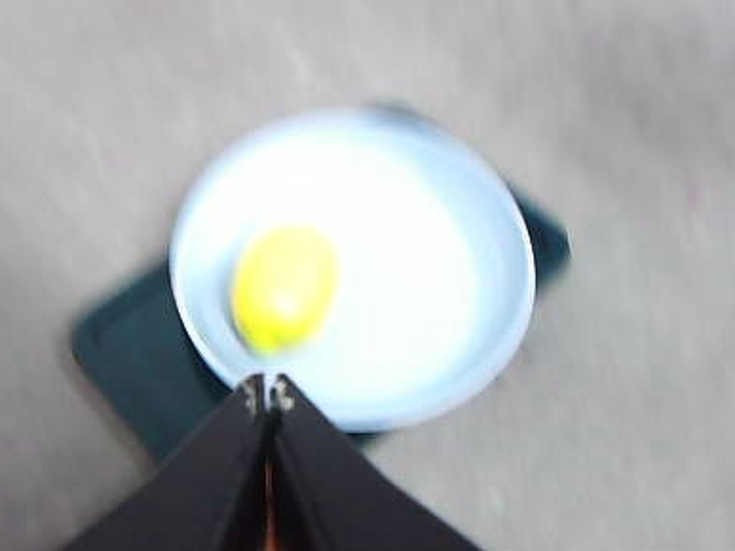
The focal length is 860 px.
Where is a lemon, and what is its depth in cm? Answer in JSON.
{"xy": [285, 276], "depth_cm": 45.5}
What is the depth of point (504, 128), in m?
0.583
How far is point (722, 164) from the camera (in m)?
0.555
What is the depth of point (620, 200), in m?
0.542
